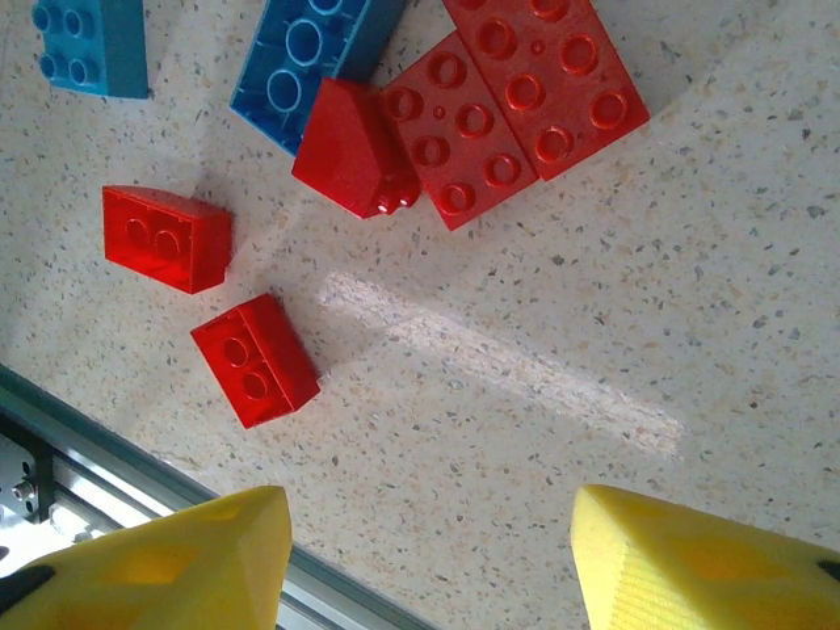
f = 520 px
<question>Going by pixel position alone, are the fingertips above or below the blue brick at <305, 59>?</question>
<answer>In the 2D image, the fingertips are below the blue brick at <305, 59>.</answer>
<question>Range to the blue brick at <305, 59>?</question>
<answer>The blue brick at <305, 59> sits about 15.9 cm away.</answer>
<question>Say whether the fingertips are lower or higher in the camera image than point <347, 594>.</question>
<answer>The fingertips are higher in the camera image.</answer>
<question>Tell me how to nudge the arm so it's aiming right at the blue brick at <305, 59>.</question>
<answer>Approximately 3.8 cm left and 7.5 cm up.</answer>
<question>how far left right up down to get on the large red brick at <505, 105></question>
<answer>Translate 2.2 cm right and 6.3 cm up.</answer>
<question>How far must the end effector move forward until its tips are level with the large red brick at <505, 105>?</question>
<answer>8.6 cm more.</answer>
